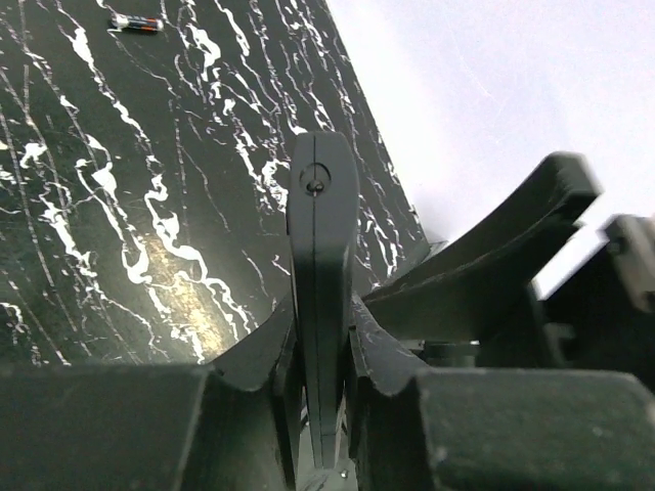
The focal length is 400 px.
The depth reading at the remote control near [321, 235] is 3 inches.
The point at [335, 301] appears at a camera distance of 3 inches.
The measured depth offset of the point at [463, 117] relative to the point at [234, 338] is 10 inches.
